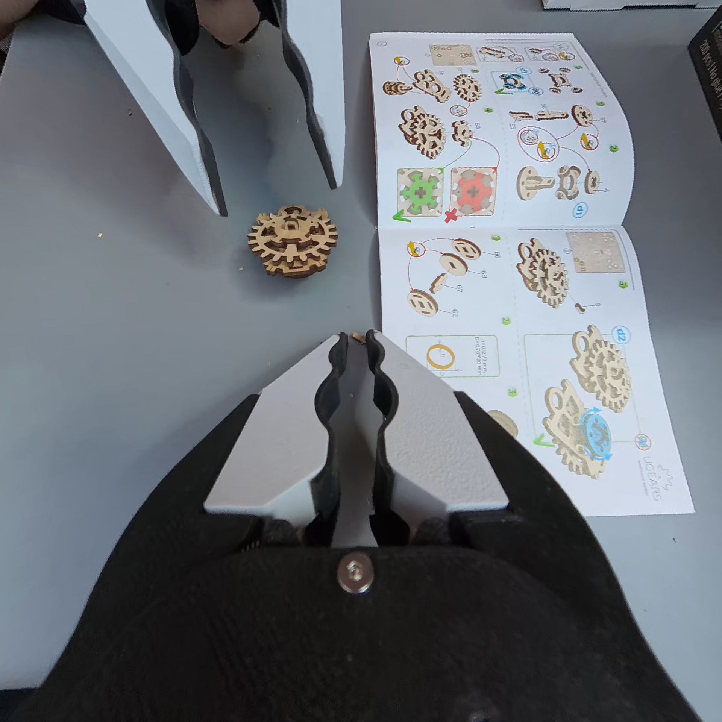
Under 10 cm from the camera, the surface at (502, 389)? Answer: No.
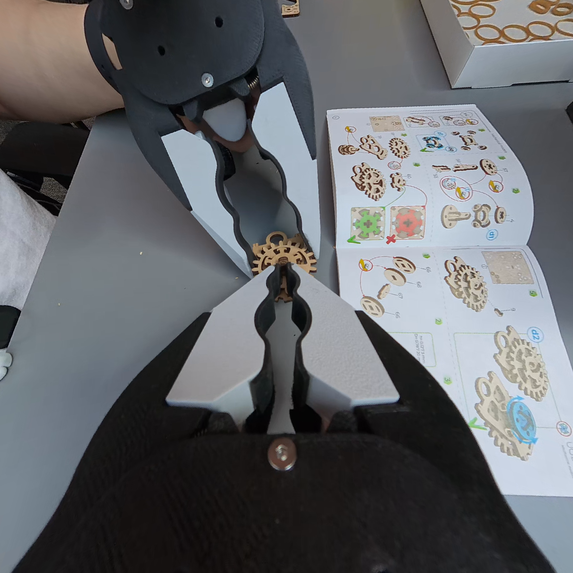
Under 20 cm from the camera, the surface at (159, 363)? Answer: Yes.
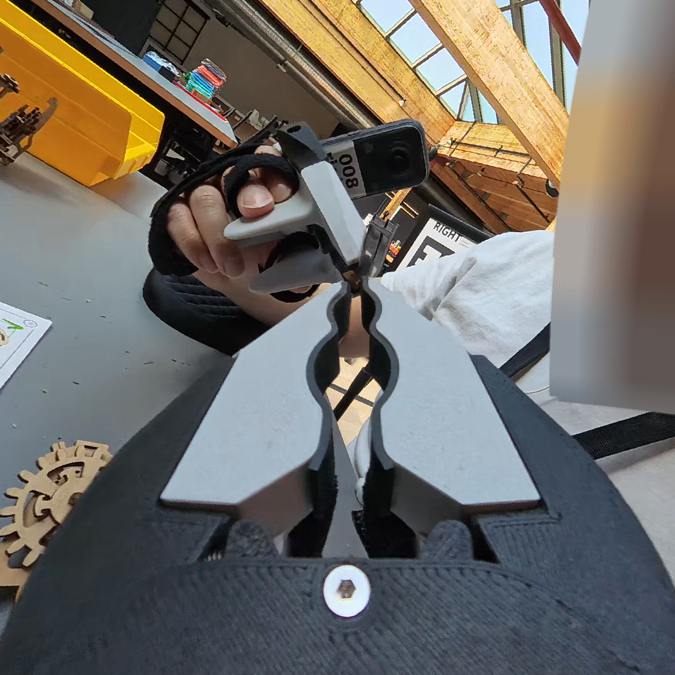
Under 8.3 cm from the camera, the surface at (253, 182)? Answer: No.
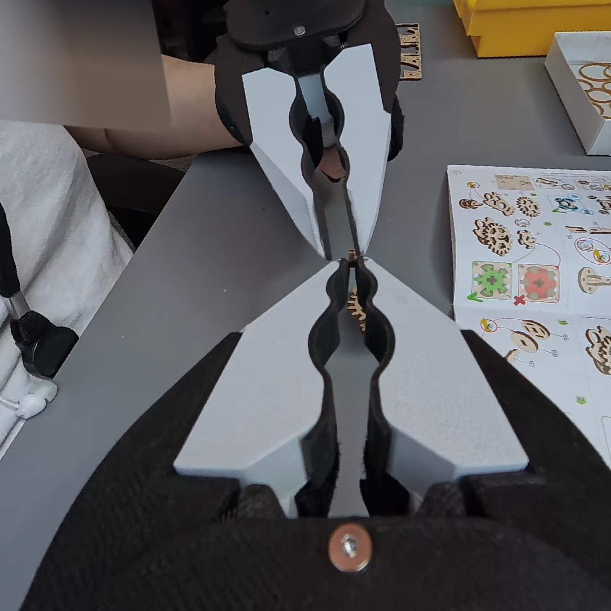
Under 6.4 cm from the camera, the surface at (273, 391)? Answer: No.
